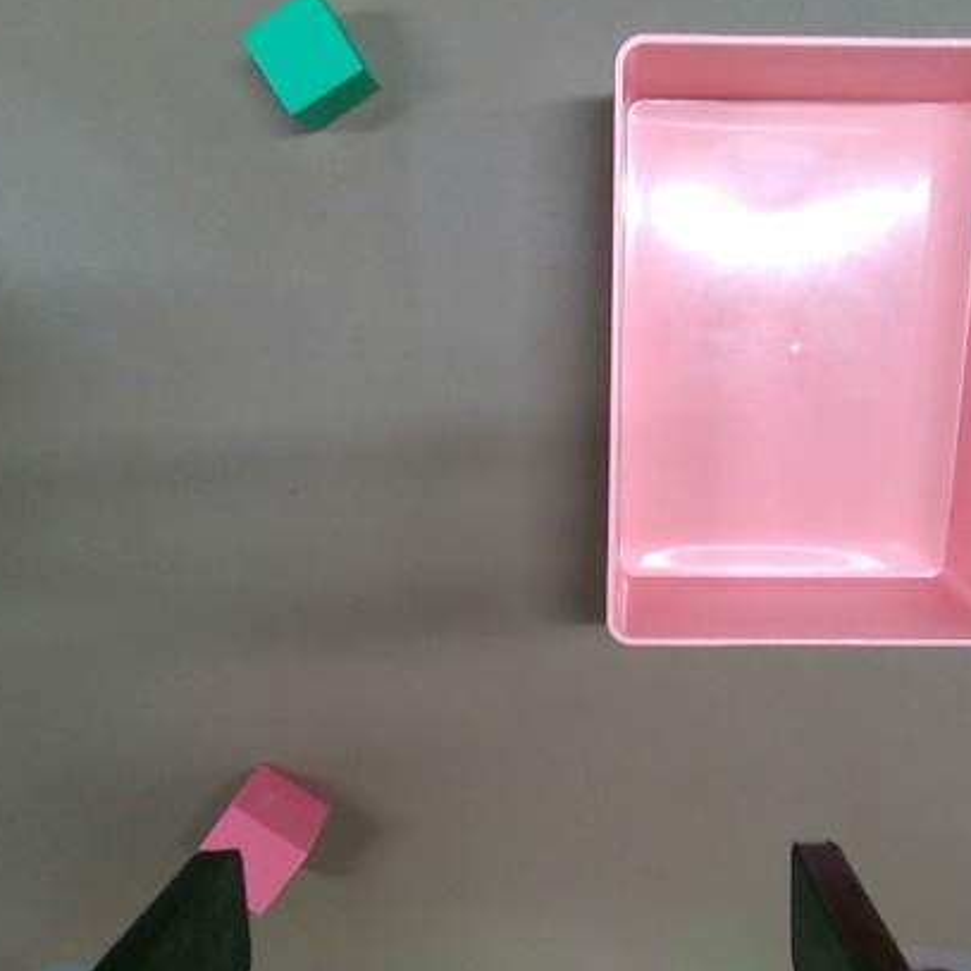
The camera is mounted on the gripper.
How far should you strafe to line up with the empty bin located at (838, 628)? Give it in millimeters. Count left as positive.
-169
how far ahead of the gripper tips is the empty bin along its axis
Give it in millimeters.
383
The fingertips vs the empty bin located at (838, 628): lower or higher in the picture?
lower
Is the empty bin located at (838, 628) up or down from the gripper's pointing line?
down
